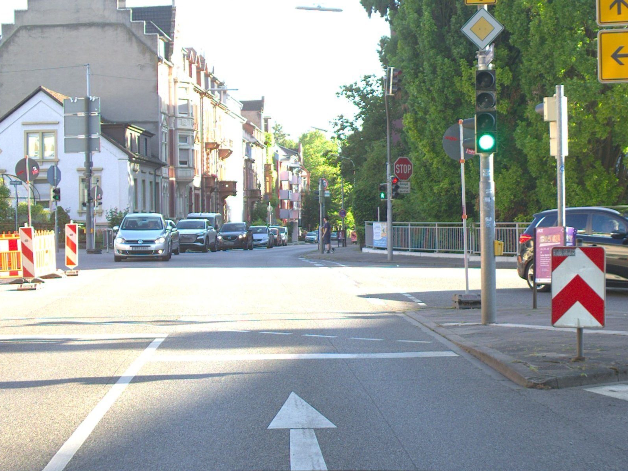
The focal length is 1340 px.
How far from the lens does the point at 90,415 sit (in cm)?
1053

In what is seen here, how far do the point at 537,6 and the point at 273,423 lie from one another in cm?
3452

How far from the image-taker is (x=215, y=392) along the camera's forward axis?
11.9 meters

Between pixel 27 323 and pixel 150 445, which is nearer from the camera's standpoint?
pixel 150 445

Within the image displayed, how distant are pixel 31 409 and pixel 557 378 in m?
4.60

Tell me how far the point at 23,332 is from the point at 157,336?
2.00m

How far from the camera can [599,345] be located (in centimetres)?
1473

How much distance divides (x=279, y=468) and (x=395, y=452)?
0.92m

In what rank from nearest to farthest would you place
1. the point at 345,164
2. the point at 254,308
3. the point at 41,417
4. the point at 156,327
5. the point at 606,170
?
the point at 41,417, the point at 156,327, the point at 254,308, the point at 606,170, the point at 345,164

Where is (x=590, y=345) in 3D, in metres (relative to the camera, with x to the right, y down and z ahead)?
(3.03, 1.20, 14.74)

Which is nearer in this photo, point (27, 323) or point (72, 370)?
point (72, 370)

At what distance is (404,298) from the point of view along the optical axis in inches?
964

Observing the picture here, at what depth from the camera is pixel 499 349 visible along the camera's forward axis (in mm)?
14952

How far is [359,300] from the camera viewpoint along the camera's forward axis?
24236 millimetres

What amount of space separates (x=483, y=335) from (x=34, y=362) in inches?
223

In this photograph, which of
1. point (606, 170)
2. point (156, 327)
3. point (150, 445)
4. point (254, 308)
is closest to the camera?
point (150, 445)

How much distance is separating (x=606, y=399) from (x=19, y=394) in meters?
5.24

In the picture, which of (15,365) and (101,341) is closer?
(15,365)

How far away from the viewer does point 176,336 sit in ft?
56.8

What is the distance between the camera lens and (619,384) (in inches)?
475

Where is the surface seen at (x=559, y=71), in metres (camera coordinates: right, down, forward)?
(7.79, -5.17, 42.55)

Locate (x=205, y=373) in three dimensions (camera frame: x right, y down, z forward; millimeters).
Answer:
(-1079, 1358, 13342)

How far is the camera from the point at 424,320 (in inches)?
783
